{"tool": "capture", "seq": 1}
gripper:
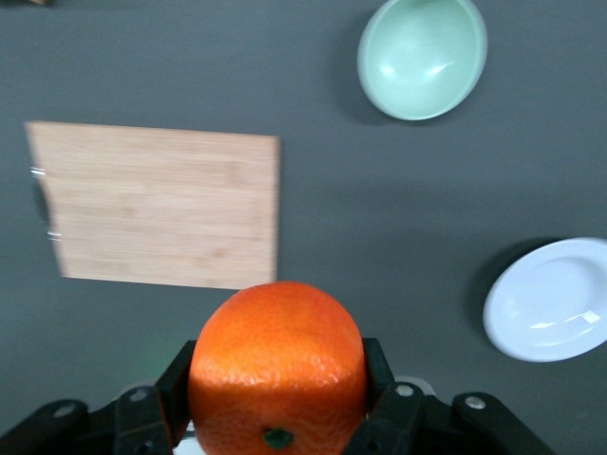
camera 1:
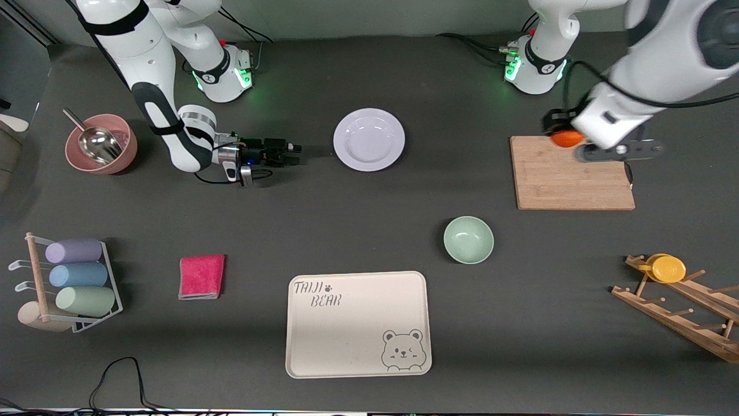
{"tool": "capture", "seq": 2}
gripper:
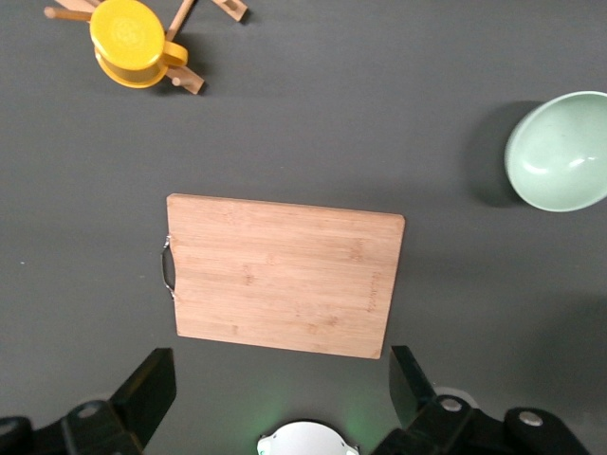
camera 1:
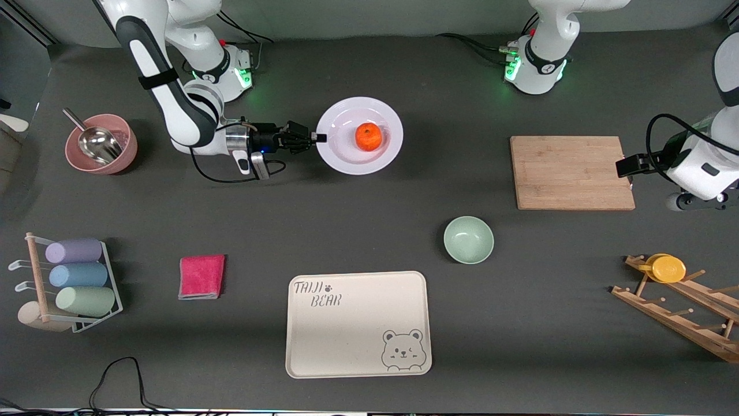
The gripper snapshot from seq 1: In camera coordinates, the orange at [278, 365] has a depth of 11.4 cm.
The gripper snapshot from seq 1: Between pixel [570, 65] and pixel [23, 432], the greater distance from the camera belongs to pixel [570, 65].
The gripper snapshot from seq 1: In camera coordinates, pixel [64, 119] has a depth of 49.1 cm.
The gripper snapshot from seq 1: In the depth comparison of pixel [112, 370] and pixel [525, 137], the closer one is pixel [525, 137].
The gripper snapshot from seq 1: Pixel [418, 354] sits 63.1 cm from the camera.
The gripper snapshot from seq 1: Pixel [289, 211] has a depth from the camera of 53.5 cm.
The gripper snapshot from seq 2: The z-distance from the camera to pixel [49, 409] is 69.9 cm.
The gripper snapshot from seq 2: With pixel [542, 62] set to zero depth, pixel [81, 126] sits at 7.4 cm.
